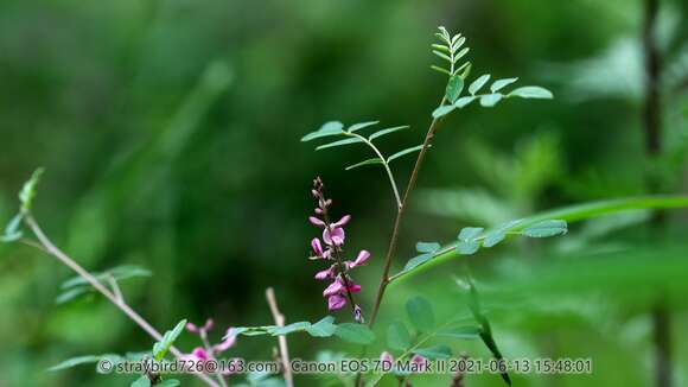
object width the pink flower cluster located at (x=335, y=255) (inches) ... 0.7
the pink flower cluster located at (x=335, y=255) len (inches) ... 1.8
